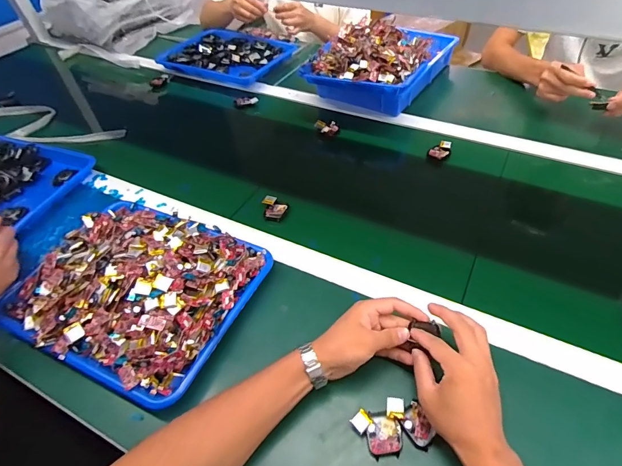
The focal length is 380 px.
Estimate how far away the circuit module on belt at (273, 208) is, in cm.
68.0
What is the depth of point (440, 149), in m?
0.768
